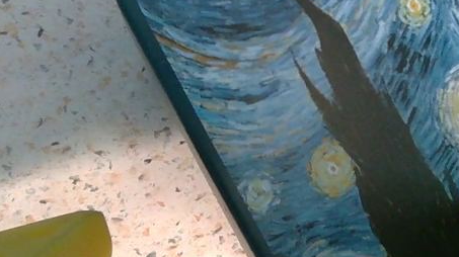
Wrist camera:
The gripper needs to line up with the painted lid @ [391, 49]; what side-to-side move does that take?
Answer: Right by 0.021 m.
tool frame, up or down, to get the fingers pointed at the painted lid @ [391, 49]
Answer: Up.
